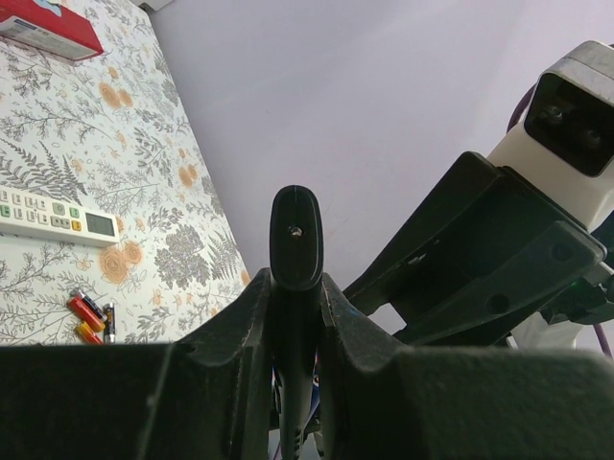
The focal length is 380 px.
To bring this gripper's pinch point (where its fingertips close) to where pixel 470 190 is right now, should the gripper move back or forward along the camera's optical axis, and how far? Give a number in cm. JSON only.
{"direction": "forward", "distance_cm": 2.6}

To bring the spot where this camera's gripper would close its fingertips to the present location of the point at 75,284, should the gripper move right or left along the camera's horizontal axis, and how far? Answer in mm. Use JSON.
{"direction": "left", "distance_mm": 220}

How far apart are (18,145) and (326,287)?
0.383 m

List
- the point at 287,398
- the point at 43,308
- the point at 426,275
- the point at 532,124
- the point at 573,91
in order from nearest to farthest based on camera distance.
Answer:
1. the point at 287,398
2. the point at 573,91
3. the point at 532,124
4. the point at 426,275
5. the point at 43,308

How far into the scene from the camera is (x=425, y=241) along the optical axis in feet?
0.585

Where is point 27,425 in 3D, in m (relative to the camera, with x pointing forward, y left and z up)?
(0.029, 0.021, -0.015)

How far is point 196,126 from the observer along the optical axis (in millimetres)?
827

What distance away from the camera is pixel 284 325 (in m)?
0.103

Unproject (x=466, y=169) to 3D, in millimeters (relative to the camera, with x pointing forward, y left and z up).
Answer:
(178, -80, 31)

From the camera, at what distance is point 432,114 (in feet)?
2.409

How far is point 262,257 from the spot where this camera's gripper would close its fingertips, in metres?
0.694

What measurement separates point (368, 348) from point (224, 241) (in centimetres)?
68.1

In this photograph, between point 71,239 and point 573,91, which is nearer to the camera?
point 573,91

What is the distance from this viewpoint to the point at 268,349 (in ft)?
0.270

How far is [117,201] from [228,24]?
0.519 metres

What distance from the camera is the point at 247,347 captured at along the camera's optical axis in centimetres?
7.5

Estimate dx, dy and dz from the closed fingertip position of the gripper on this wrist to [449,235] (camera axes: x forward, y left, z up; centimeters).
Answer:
(3.7, -7.6, 1.7)

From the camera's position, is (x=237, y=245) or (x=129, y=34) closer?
(x=129, y=34)

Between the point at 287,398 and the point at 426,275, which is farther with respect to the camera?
the point at 426,275

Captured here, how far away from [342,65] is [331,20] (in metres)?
0.092

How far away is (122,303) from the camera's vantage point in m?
0.422

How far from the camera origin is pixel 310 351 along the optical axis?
0.111 meters

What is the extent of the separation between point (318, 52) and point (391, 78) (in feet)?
0.523

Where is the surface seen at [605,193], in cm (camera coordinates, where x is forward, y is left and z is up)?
(16.8, -13.8, 1.8)

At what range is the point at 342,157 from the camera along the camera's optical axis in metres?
0.780

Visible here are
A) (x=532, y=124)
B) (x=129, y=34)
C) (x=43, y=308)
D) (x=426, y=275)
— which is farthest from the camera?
(x=129, y=34)

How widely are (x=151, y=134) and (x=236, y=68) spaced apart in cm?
28.8
